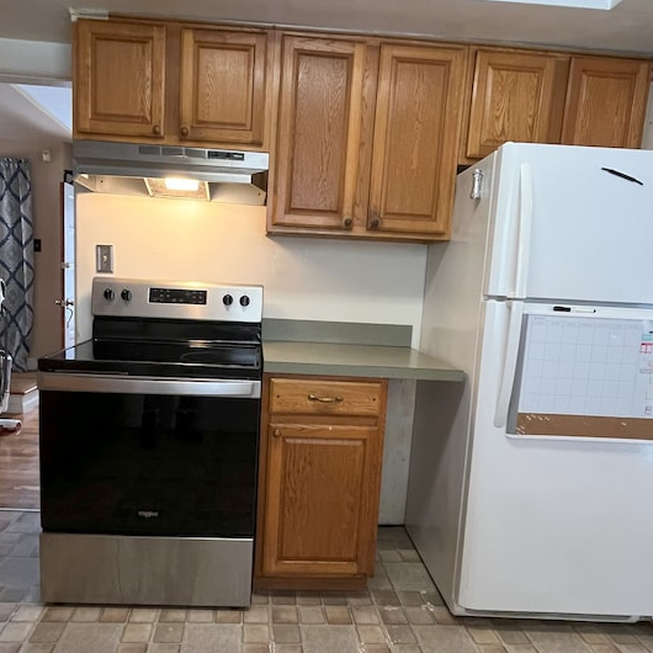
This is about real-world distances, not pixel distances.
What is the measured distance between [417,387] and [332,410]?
782 mm

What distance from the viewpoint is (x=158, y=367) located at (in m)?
1.73

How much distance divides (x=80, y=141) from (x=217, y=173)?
490mm

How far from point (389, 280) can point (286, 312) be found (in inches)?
19.8

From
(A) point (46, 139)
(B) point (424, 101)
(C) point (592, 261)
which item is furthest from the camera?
(A) point (46, 139)

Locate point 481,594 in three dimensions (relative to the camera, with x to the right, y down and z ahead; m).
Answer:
(0.53, 0.92, 1.79)

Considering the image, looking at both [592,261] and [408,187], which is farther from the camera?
[408,187]

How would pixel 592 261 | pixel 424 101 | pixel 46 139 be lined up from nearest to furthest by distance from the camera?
pixel 592 261
pixel 424 101
pixel 46 139

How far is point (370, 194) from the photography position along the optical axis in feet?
6.85

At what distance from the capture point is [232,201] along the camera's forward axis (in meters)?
2.36

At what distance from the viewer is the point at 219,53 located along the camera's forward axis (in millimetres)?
2014

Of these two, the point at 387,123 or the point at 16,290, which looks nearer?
the point at 387,123

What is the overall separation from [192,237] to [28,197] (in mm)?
3616

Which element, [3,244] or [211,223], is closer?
[211,223]

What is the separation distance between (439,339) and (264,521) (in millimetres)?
989

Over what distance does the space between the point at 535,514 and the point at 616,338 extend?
2.12 ft

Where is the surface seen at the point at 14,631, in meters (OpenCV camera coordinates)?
(-1.00, 0.98, 1.74)

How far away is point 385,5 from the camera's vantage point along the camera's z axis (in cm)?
183

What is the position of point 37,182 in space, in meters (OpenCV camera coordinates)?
(-2.76, -1.37, 5.24)

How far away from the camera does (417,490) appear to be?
2.43 metres

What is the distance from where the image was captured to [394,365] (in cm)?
189

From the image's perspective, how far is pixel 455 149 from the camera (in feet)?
6.78

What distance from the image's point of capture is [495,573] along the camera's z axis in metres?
1.79
